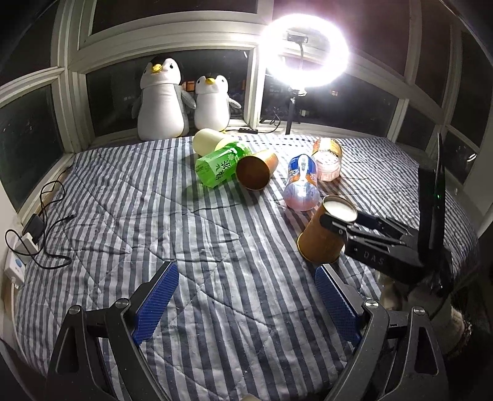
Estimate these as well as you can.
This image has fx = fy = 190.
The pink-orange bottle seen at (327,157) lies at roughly 39.4 cm from the camera.
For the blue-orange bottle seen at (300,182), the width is 5.9 cm.
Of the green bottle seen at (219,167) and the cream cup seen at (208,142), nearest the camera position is the green bottle.
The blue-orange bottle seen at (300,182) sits 32.0 cm from the camera.
